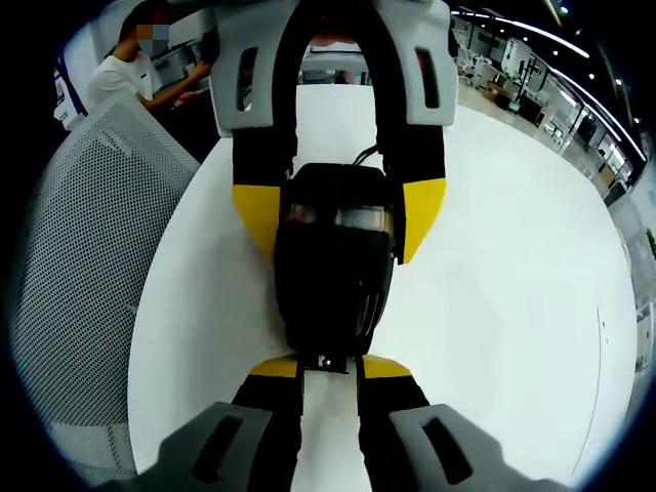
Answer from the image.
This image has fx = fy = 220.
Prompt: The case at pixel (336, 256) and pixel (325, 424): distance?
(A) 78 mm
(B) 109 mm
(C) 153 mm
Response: (B) 109 mm

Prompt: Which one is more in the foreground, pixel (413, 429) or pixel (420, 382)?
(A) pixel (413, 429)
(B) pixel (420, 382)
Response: (A) pixel (413, 429)

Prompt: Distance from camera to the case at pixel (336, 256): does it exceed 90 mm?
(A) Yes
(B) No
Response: (B) No

